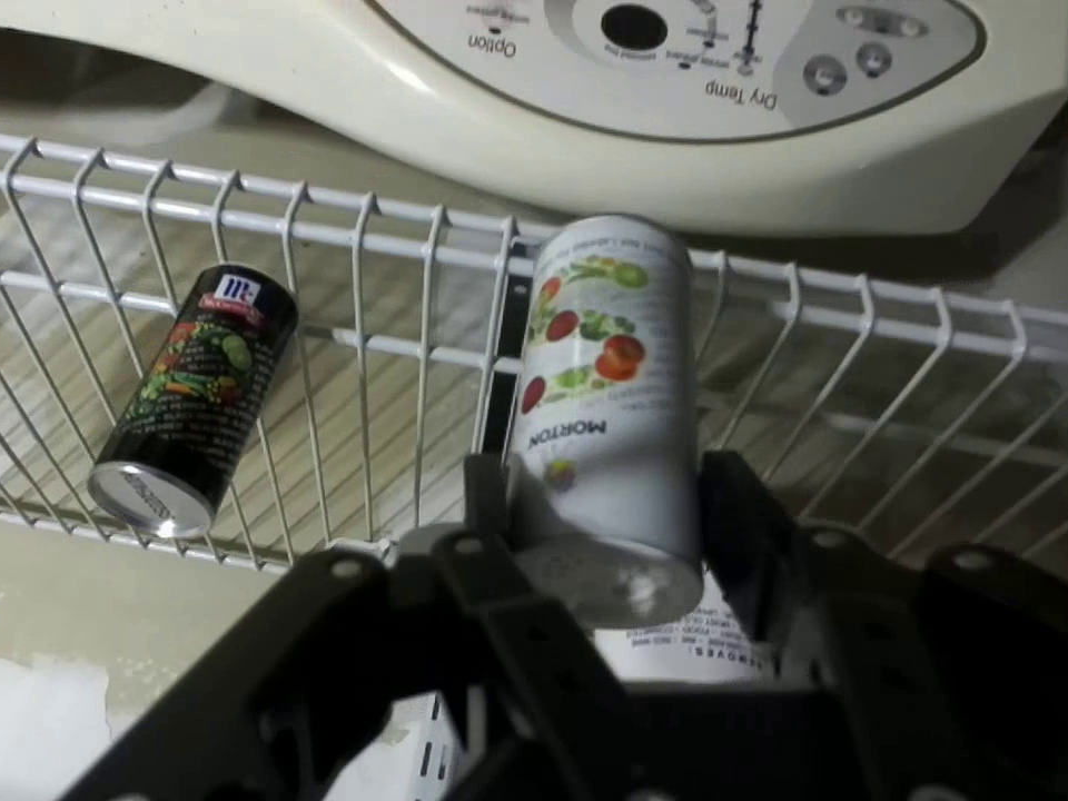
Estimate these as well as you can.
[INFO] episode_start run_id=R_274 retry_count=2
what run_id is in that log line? R_274
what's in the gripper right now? a white Morton canister
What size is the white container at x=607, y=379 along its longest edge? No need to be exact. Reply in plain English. Probably 10 cm.
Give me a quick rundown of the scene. The wrist view looks at a white wire rack in front of a cream-coloured appliance with a control panel, seen upside down. Two cylindrical containers are in view, a black one on the left and a white one in the middle. Dark gripper parts fill the bottom of the frame.
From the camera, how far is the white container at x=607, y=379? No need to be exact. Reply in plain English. Its depth is about 17 cm.
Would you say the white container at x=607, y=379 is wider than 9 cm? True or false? false
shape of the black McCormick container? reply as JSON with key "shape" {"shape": "cylinder"}
